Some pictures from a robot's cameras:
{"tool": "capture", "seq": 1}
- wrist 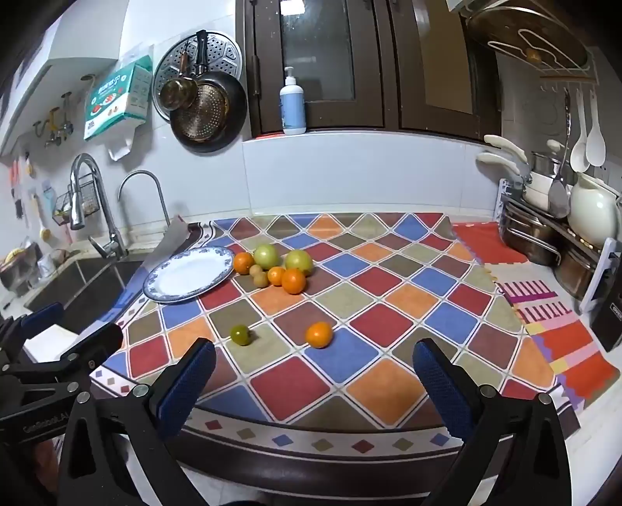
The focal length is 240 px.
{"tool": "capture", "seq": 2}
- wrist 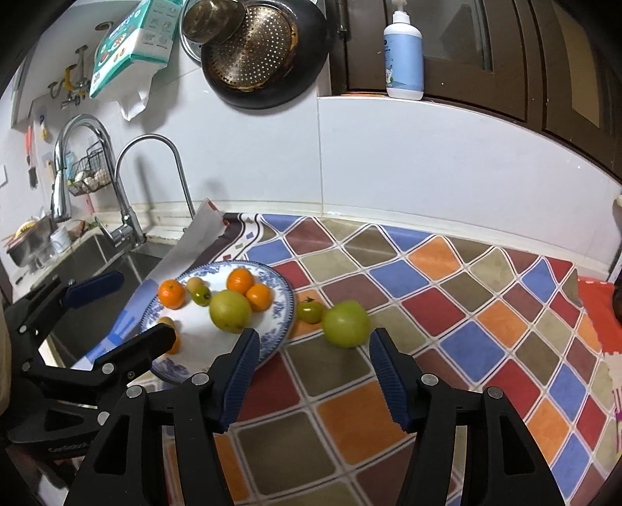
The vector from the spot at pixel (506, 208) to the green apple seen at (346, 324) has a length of 13.3 inches.
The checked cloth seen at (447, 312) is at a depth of 11.0 inches.
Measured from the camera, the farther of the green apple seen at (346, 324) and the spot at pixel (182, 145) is the spot at pixel (182, 145).
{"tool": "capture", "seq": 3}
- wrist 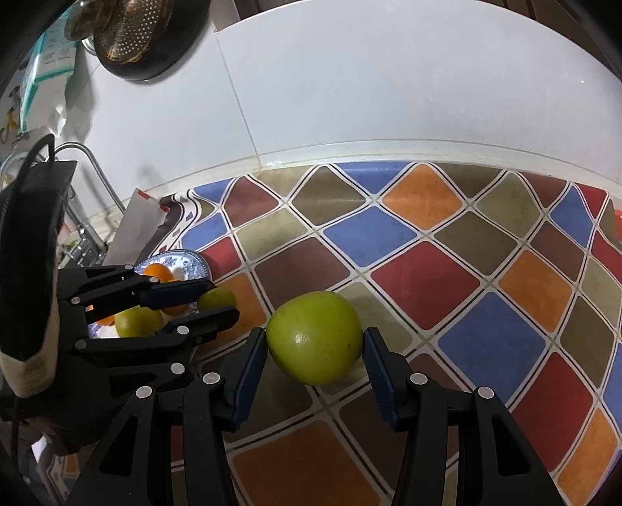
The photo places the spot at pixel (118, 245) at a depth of 11.1 inches.
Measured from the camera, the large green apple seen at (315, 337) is 4.1 inches away.
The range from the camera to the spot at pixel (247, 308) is 7.7 inches.
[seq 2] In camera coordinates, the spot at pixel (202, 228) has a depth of 16.3 inches.
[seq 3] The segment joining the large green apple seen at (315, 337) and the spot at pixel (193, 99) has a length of 13.0 inches.
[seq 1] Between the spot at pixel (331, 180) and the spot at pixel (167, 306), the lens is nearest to the spot at pixel (167, 306).
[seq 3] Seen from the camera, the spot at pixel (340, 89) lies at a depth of 8.1 inches.
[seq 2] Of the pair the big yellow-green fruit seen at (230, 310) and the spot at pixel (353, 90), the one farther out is the spot at pixel (353, 90).
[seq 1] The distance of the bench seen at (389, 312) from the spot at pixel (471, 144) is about 21.5 inches.
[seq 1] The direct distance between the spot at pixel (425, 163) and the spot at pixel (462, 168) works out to 4.5 inches.
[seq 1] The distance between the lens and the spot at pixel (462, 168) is 20.8 inches.
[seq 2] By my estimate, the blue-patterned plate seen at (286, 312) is 11.1 inches from the camera.
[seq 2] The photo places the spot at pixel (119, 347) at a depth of 3.4 inches.
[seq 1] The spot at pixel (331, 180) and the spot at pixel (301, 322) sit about 15.6 inches from each other.
